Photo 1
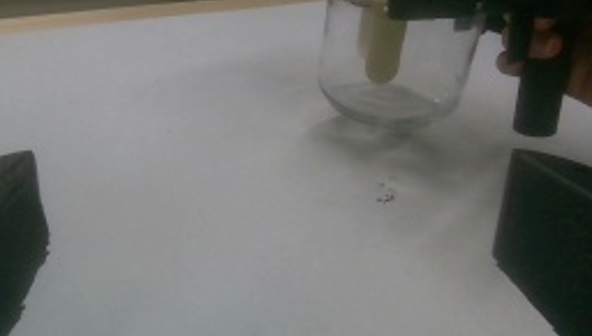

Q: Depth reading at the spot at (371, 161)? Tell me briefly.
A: Its depth is about 31.8 centimetres.
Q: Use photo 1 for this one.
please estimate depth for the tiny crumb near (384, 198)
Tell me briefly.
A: Its depth is about 28.7 centimetres.
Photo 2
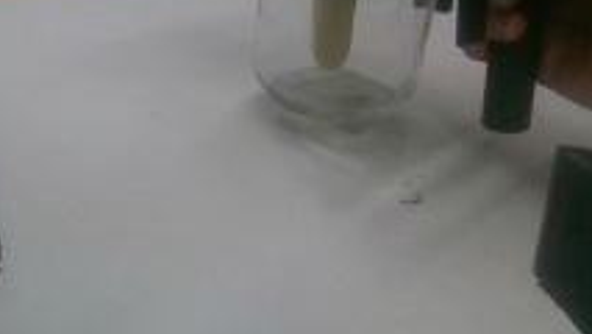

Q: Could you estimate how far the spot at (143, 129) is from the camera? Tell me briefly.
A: Looks like 28.6 centimetres.
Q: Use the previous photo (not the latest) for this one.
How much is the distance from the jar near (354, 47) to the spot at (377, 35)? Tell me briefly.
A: Estimated: 1.4 centimetres.
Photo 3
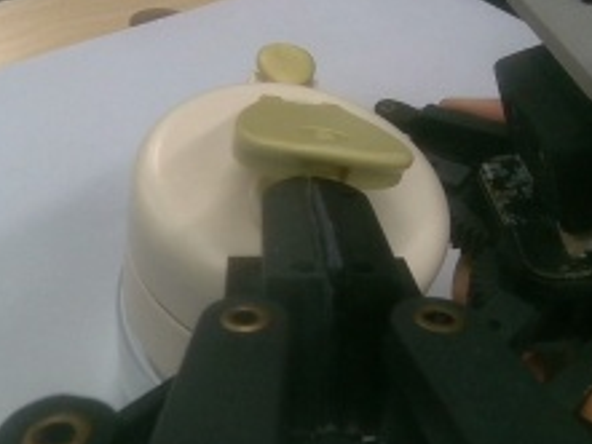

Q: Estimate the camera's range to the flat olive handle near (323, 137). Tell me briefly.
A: Depth: 9.9 centimetres.
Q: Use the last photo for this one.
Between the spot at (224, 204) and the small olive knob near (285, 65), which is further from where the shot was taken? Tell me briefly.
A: The small olive knob near (285, 65), by depth.
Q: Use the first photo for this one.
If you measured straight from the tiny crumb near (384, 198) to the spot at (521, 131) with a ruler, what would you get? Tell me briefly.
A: roughly 10.1 centimetres
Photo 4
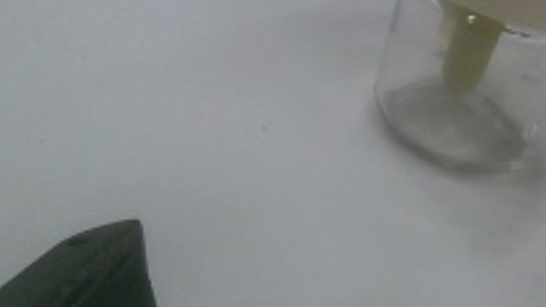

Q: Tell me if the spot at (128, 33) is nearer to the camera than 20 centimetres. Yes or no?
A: no
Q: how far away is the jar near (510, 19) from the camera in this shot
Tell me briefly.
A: Looks like 19.3 centimetres.
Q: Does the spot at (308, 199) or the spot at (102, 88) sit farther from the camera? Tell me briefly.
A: The spot at (102, 88) is more distant.
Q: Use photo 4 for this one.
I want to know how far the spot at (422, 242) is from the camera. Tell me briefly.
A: About 20.7 centimetres.
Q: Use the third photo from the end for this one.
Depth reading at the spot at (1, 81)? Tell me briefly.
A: I'd say 29.2 centimetres.
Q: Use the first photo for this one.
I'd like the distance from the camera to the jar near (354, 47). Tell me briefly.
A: Estimated at 27.7 centimetres.
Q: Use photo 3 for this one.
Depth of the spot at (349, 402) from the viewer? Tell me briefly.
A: 8.1 centimetres from the camera.
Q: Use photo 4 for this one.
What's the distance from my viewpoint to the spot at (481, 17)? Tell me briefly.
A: About 19.8 centimetres from the camera.
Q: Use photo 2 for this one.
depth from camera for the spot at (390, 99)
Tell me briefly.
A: 30.0 centimetres.
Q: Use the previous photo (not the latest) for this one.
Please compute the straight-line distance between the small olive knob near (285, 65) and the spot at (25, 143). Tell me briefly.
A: I'd say 16.8 centimetres.
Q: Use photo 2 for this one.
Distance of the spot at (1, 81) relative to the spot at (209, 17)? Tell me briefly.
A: 17.2 centimetres
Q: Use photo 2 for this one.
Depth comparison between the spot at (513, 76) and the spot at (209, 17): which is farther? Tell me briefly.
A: I think the spot at (209, 17).
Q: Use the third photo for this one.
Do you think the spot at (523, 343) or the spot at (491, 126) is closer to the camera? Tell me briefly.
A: The spot at (523, 343) is the nearer one.
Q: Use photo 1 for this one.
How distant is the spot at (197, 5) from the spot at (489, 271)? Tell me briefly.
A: roughly 46.9 centimetres
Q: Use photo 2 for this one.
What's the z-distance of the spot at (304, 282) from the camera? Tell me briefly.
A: Roughly 22.4 centimetres from the viewpoint.
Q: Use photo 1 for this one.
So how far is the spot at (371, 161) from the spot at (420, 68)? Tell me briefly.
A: Approximately 6.7 centimetres.
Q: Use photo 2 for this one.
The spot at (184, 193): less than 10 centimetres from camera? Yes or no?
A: no
